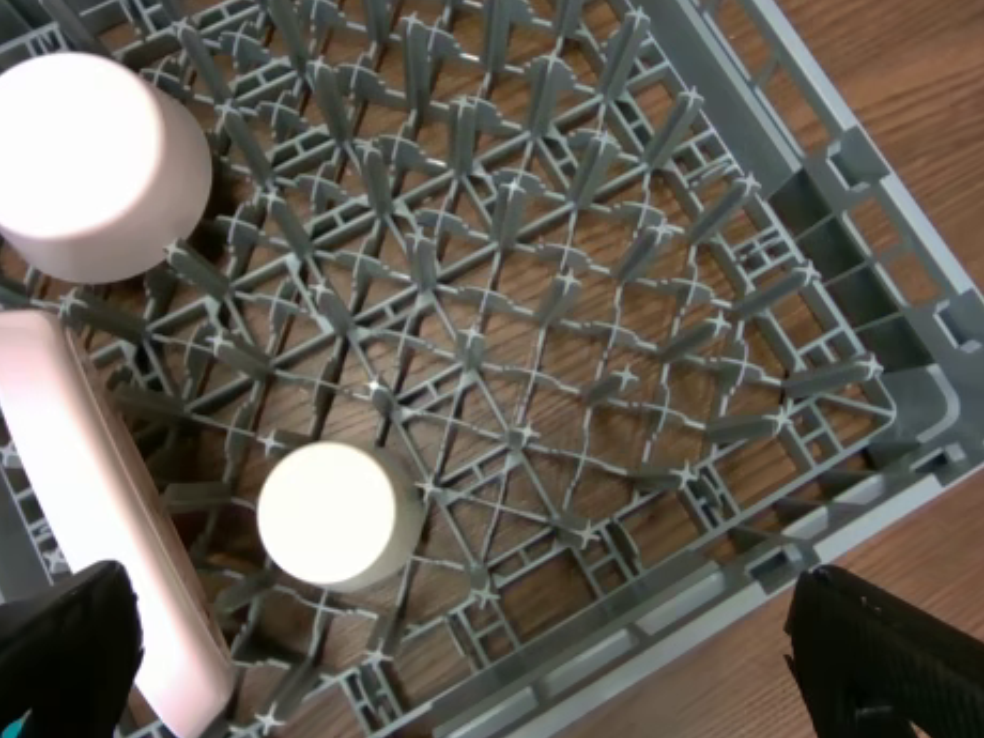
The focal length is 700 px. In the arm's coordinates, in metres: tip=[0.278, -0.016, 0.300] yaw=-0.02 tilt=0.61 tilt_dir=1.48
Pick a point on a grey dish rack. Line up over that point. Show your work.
Grey dish rack: at (644, 401)
Spot straight below the gripper: (441, 509)
Offset right in the image ≈ 0.117 m
Offset up in the image ≈ 0.061 m
Image right, in the arm's axes = (cos(yaw), sin(yaw)) = (cos(-0.02), sin(-0.02)) = (1.000, -0.020)
Image up, in the arm's axes = (-sin(yaw), cos(yaw)) = (0.020, 1.000)
Move = offset right * image right + offset up * image up = 0.117 * (1.000, -0.020) + 0.061 * (0.020, 1.000) = (0.118, 0.059) m
Target = tip + move = (0.278, -0.016) + (0.118, 0.059) = (0.396, 0.043) m
Length of the move = sqrt(0.118^2 + 0.059^2) = 0.132 m
Lined up before moving (within 0.02 m)? 0.132 >= 0.02, so no
